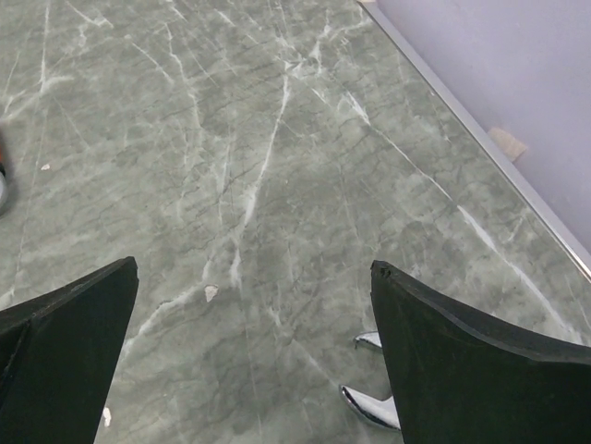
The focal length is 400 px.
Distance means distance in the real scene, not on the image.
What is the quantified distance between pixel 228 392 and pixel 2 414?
0.418ft

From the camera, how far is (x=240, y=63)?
295 millimetres

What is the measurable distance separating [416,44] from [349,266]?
8.86 inches

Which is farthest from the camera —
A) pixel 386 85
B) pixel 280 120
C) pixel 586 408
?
pixel 386 85

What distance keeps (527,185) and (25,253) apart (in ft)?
1.020

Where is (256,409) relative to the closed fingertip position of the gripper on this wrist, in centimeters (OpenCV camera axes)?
(-0.2, 7.0, 3.8)

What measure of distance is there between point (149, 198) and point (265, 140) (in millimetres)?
83

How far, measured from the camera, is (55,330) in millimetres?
90

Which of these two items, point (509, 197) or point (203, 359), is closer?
point (203, 359)

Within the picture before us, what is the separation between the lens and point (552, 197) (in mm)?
285

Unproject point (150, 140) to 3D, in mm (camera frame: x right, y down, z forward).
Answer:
(-95, -53, 254)

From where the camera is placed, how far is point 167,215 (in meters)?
0.229

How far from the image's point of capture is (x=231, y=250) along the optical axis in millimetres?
223

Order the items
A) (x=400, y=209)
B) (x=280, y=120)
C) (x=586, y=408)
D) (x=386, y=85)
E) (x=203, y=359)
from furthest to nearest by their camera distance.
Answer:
(x=386, y=85) > (x=280, y=120) > (x=400, y=209) > (x=203, y=359) > (x=586, y=408)

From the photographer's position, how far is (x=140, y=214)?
0.229 metres

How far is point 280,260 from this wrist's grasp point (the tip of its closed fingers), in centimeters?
7.5

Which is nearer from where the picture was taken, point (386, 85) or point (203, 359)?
point (203, 359)

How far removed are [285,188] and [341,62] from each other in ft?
0.398

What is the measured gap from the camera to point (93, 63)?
283 millimetres

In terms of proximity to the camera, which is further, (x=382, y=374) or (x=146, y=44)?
(x=146, y=44)

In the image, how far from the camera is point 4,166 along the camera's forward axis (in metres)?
0.235

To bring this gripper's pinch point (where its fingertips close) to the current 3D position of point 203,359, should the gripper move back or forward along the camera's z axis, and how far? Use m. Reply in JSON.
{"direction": "forward", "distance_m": 0.046}

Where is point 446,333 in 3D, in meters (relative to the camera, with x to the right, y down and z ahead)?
(0.032, 0.024, 0.089)

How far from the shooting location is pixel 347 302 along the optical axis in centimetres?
21.5

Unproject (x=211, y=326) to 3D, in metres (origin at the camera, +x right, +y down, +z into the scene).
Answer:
(-0.043, 0.053, 0.202)

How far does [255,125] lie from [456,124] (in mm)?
138

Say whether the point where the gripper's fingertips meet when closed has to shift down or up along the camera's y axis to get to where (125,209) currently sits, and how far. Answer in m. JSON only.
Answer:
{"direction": "up", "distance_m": 0.025}
